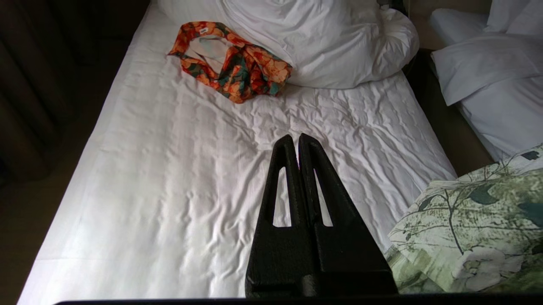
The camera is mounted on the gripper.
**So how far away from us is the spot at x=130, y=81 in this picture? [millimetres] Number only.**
914

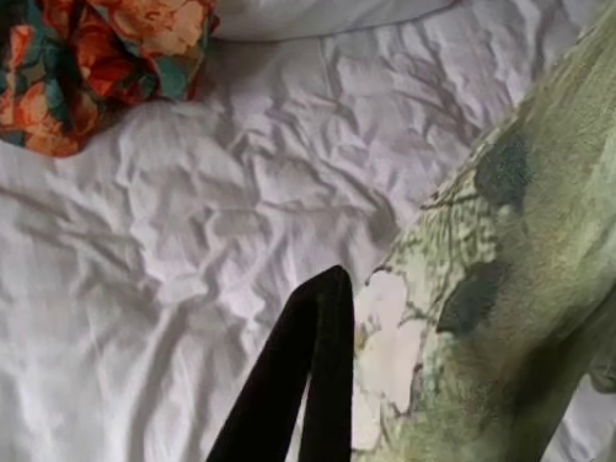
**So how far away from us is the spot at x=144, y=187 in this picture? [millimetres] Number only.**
832

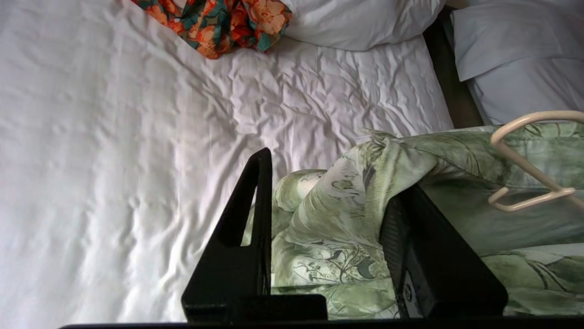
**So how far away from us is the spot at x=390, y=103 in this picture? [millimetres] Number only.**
858

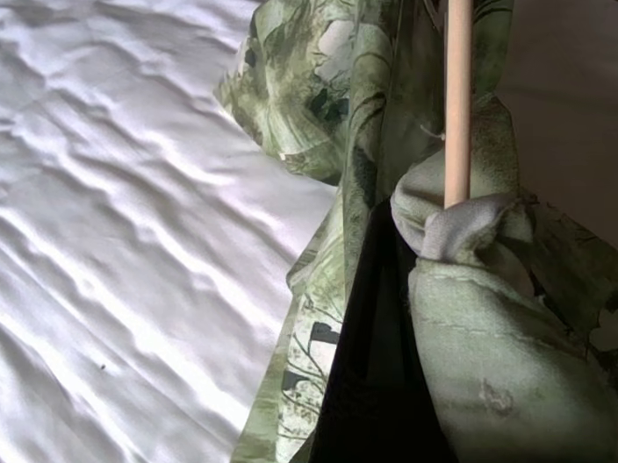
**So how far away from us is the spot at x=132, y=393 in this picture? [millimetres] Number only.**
442

